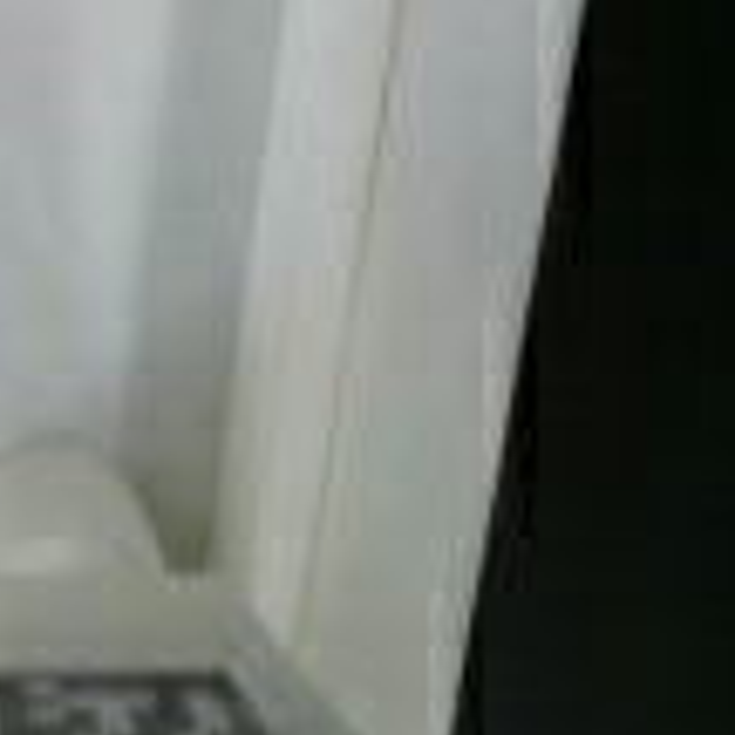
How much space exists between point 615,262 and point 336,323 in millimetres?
57

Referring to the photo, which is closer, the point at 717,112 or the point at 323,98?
the point at 323,98

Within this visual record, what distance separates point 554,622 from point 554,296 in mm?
28

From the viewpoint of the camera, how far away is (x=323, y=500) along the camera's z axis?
124mm

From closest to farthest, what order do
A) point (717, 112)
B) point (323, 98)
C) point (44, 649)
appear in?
point (44, 649) → point (323, 98) → point (717, 112)

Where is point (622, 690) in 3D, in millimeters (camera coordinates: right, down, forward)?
(39, 28, 173)

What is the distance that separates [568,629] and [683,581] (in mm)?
19

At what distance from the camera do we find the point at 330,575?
0.125 metres

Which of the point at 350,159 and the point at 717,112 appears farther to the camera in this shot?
the point at 717,112

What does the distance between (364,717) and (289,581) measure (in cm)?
1.4

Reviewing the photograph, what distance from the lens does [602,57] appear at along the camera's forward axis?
15.8cm

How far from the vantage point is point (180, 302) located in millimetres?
141

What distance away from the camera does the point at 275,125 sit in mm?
140

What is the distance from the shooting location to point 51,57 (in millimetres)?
133

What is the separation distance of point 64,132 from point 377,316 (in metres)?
0.043

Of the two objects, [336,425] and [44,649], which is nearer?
[44,649]

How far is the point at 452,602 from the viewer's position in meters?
0.130

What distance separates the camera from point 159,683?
8.8 cm

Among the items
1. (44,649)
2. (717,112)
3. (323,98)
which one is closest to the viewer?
(44,649)

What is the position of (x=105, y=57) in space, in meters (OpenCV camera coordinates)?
(-0.033, -0.022, 0.135)

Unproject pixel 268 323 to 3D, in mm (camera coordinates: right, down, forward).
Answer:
(-12, -3, 129)

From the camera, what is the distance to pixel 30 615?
0.341 ft

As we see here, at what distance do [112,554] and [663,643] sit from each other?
89 millimetres
